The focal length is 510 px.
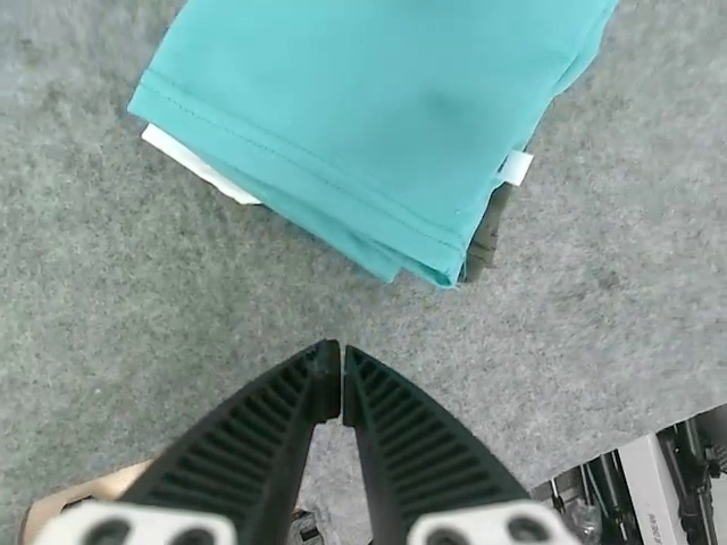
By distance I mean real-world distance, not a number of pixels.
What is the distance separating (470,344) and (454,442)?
0.648ft

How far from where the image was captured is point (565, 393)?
0.30m

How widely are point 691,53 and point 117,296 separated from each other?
0.34m

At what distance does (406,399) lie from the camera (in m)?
0.11

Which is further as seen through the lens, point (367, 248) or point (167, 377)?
point (167, 377)

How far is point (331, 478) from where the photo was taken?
27.7 cm

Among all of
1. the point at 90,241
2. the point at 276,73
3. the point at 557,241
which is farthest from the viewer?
the point at 557,241

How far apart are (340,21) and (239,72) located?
44 millimetres

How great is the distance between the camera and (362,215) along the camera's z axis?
0.21m

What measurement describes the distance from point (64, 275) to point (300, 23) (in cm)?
16.0

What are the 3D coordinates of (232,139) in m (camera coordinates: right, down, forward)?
(-0.056, -0.053, 0.201)

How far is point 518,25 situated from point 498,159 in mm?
54

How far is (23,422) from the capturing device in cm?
24.6

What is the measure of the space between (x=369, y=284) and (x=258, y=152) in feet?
0.33

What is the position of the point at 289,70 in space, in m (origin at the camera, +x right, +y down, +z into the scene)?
(-0.034, -0.079, 0.201)

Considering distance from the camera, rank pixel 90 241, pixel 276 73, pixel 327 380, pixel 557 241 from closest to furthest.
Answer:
pixel 327 380, pixel 276 73, pixel 90 241, pixel 557 241

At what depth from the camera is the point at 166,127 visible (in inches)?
7.90

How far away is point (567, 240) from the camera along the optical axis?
0.969 feet

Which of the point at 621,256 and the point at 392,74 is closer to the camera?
the point at 392,74

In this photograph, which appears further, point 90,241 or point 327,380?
point 90,241

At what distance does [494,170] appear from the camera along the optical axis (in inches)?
8.72

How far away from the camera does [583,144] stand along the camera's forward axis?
0.954 ft

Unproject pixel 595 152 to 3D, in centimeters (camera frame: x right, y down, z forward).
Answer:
(12.6, -6.9, 29.3)
